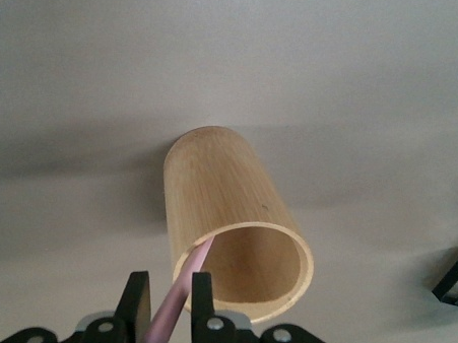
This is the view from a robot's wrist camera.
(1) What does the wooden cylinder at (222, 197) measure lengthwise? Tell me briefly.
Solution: The longest visible dimension of the wooden cylinder at (222, 197) is 141 mm.
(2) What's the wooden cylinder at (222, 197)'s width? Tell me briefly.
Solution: The wooden cylinder at (222, 197) has a width of 73 mm.
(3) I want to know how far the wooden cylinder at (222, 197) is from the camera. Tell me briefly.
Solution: In this image, the depth of the wooden cylinder at (222, 197) is roughly 226 mm.
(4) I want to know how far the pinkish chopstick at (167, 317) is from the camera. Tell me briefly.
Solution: Along the camera's viewing axis, the pinkish chopstick at (167, 317) is 155 mm out.
